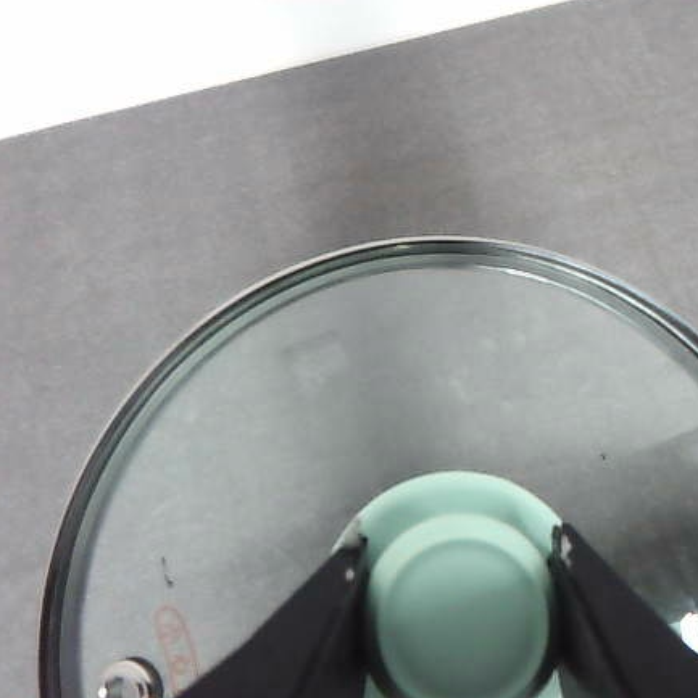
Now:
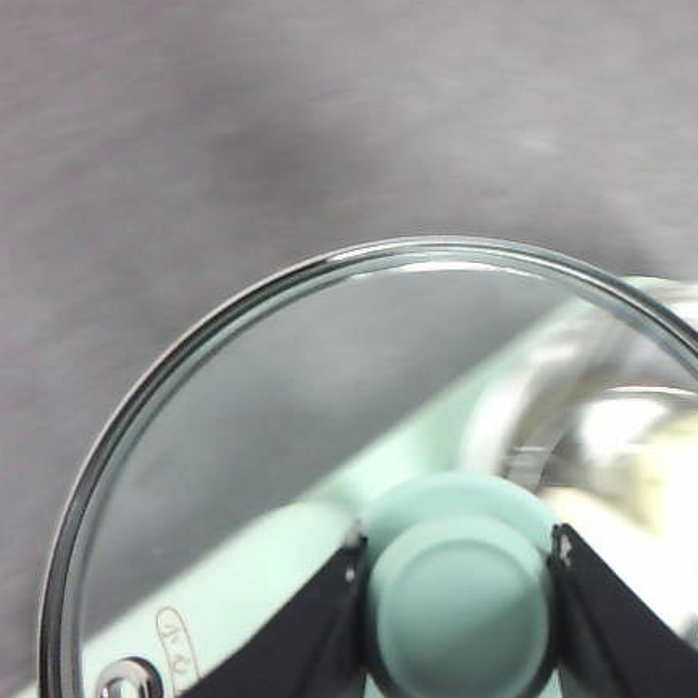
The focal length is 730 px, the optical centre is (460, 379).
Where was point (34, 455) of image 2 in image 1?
[511, 443]
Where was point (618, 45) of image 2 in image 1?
out of view
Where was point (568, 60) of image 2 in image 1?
out of view
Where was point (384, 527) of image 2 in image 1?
moved
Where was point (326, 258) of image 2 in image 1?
moved
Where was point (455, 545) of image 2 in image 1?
moved
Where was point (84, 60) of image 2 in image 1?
[628, 113]
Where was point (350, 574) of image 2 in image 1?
on the gripper
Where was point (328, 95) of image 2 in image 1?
out of view
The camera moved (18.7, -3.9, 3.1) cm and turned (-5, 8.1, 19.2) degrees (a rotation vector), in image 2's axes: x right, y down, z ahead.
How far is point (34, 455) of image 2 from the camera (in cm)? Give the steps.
In image 1: (511, 443)
Lens distortion: small
With the camera's turn undone = (511, 443) rotated by (5, -8.1, -19.2) degrees = (417, 377)
Shift in x = 417 - 34 = 383 px
Pixels from centre = 417 - 460 = -43 px
Depth = (focal length × move right - pixels from centre × move ahead) / shift = (730 × 18.7 - (-43) × 3.1) / 383 = (13651 - (-133.3)) / 383 = 13784.3 / 383 = 36.0 cm
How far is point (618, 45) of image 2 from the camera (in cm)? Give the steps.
In image 1: out of view, so can't triangulate
Depth ≈ 43.3 cm
